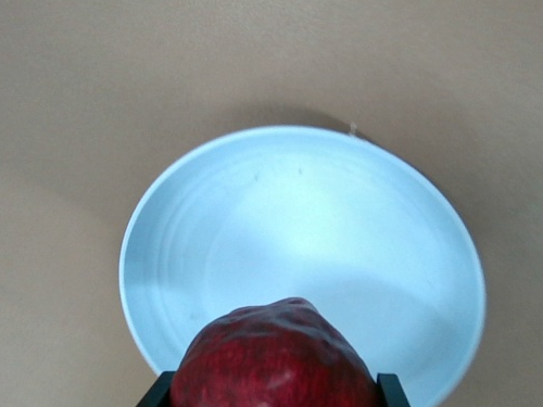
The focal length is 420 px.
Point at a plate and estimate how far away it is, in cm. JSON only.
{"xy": [269, 214], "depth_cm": 23.1}
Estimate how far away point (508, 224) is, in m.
0.22
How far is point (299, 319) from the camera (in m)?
0.14
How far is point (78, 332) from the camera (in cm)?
28.9
